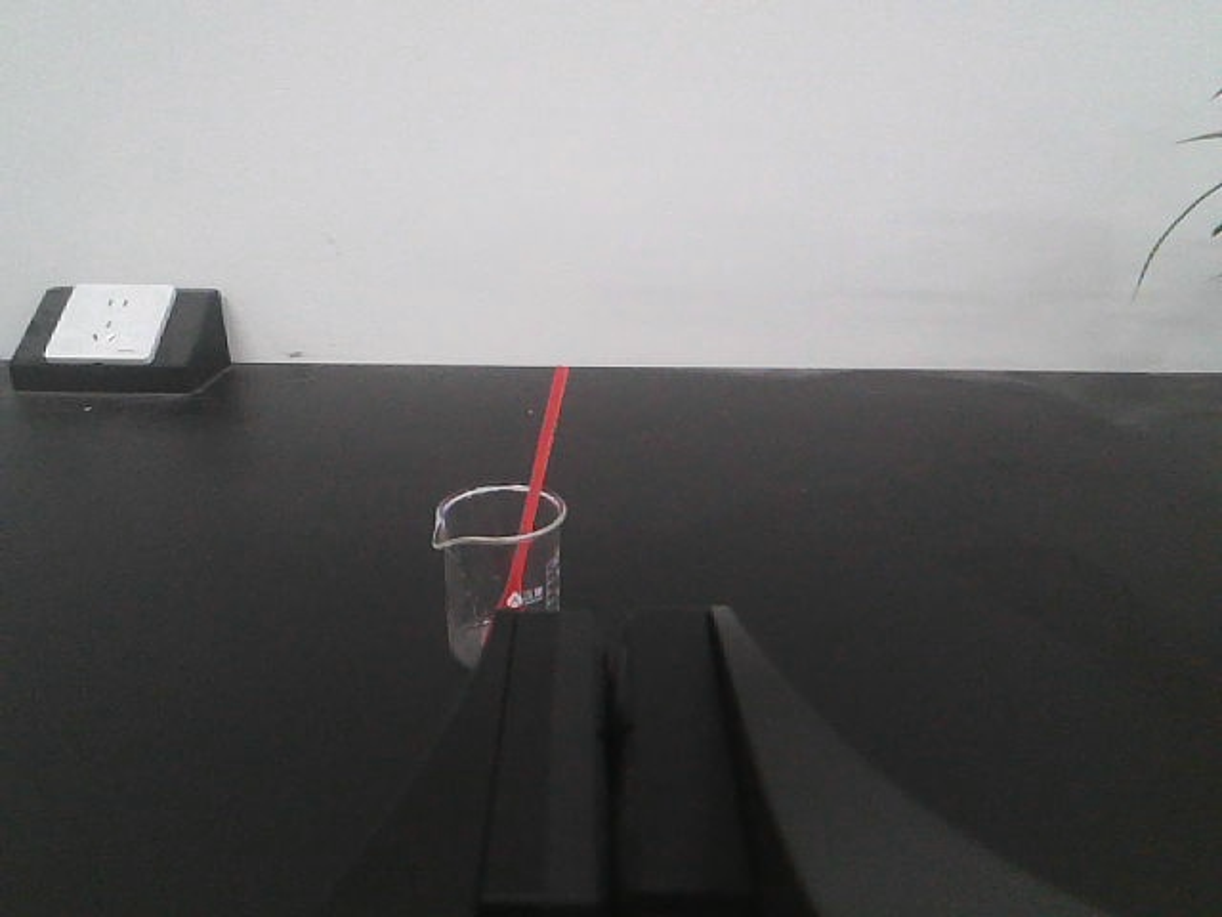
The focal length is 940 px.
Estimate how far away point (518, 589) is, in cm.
41.2
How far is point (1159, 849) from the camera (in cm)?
33.5
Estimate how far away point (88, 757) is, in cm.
36.6
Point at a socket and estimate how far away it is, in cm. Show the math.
Pixel: (111, 323)
Opposite edges: (56, 324), (165, 324)
Size in pixels = 165 − 56 = 109 px
Actual size ≈ 8.7 cm
Distance from the camera = focal length × actual size / size in pixels = 940 × 8.7 / 109 = 75.0 cm
